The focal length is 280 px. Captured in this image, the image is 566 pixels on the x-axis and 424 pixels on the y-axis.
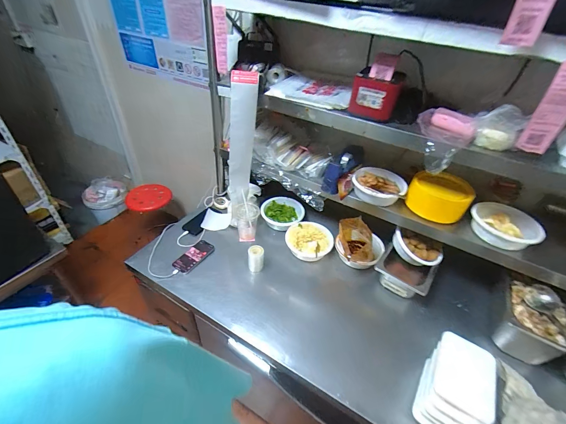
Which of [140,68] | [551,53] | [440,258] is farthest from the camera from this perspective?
[140,68]

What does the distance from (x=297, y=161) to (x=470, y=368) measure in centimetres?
77.0

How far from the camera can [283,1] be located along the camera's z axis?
69.6 cm

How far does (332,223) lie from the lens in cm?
122.9

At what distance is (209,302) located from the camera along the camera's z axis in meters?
0.87

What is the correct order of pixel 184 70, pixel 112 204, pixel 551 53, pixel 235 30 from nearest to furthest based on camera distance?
pixel 551 53
pixel 235 30
pixel 184 70
pixel 112 204

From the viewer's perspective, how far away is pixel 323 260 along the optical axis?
3.336 ft

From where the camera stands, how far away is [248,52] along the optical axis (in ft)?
3.65

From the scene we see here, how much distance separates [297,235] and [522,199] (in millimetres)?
761

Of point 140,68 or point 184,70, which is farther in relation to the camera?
point 140,68

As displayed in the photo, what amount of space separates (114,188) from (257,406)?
189.1cm

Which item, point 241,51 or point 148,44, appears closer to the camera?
point 241,51

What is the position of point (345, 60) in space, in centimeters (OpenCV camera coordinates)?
(26.0, -63.3, 117.0)

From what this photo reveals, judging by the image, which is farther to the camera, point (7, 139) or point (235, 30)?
point (7, 139)

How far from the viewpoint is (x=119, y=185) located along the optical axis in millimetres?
2283

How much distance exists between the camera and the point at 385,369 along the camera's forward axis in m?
0.84

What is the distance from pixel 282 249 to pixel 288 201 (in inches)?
9.00

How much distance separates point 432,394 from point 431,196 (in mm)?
515

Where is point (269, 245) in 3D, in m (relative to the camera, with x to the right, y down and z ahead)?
(-0.052, 0.127, 1.065)

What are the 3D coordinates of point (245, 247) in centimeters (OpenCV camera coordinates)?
(-14.0, 13.1, 103.7)

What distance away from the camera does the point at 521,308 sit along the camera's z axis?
2.515 feet

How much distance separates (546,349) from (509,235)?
0.30 meters

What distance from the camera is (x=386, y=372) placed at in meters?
0.84
